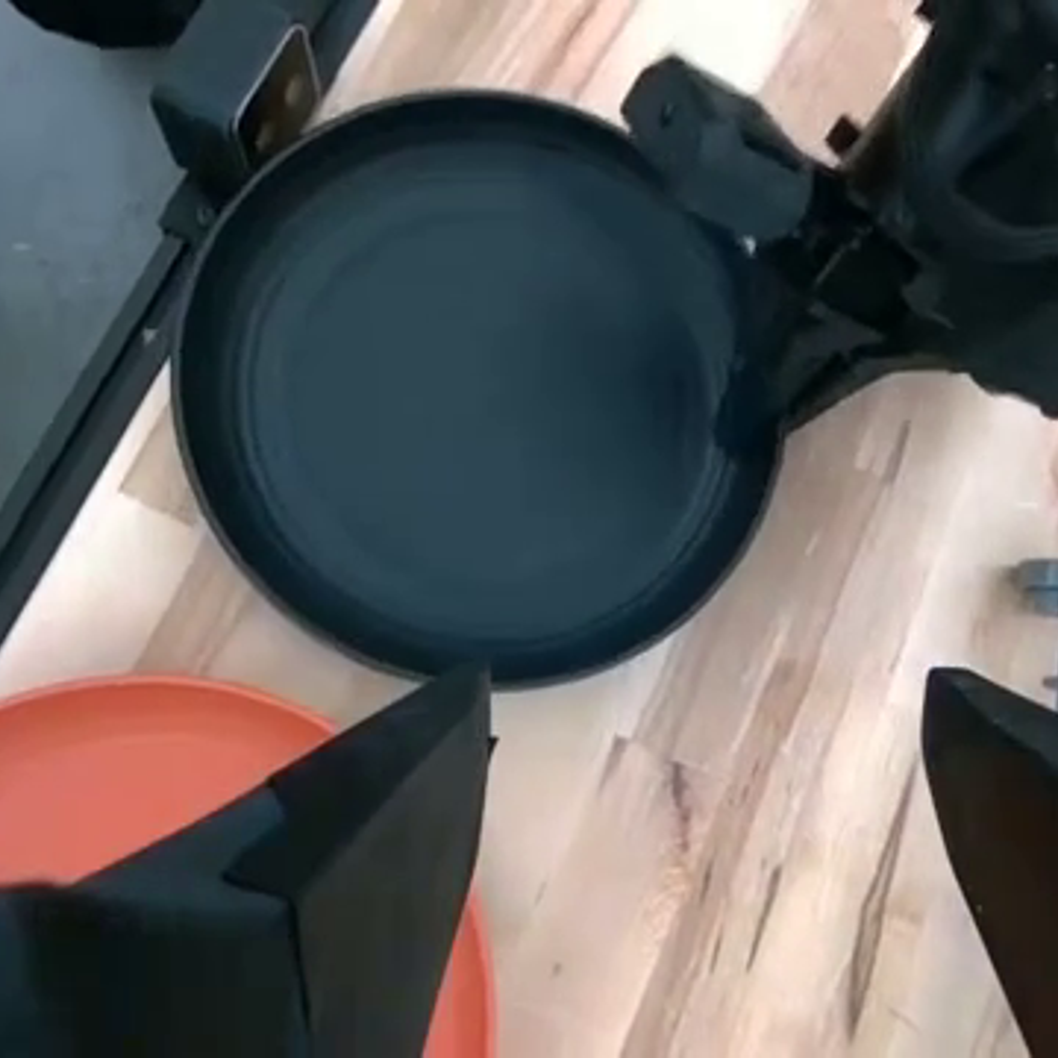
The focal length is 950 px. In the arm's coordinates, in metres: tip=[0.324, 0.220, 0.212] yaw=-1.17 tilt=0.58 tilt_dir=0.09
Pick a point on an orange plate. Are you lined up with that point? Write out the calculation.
Orange plate: at (19, 797)
Going straight down, the gripper lands at: (530, 705)
Gap right in the picture ≈ -0.149 m
Gap up in the picture ≈ -0.027 m
Picture right, in the arm's axes = (cos(yaw), sin(yaw)) = (cos(-1.17), sin(-1.17)) = (0.390, -0.921)
Picture up, in the arm's axes = (-sin(yaw), cos(yaw)) = (0.921, 0.390)
Move = gap right · picture right + gap up · picture up = -0.149 · (0.390, -0.921) + (-0.027) · (0.921, 0.390) = (-0.083, 0.127) m
Goal = tip + move = (0.324, 0.220) + (-0.083, 0.127) = (0.241, 0.347) m
Distance to move = √((-0.083)² + 0.127²) = 0.152 m
Lined up (within 0.02 m)? 0.152 ≥ 0.02, so no
